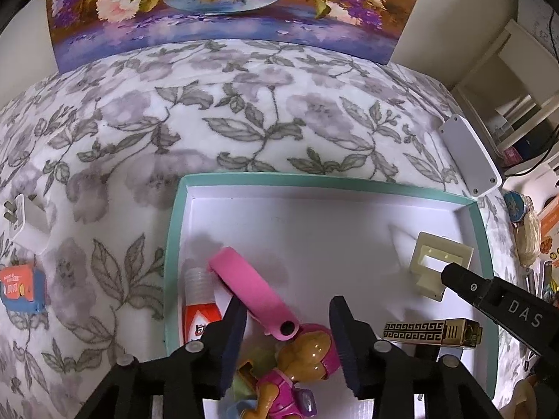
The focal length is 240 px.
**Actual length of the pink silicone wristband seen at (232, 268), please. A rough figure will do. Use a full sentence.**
The estimated length of the pink silicone wristband seen at (232, 268) is 6 centimetres.

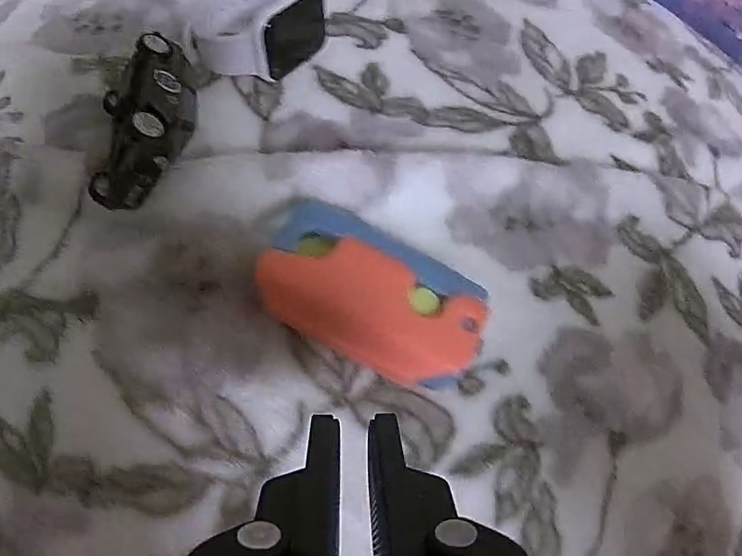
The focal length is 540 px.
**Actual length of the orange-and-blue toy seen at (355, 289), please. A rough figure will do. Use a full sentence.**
The estimated length of the orange-and-blue toy seen at (355, 289) is 7 centimetres.

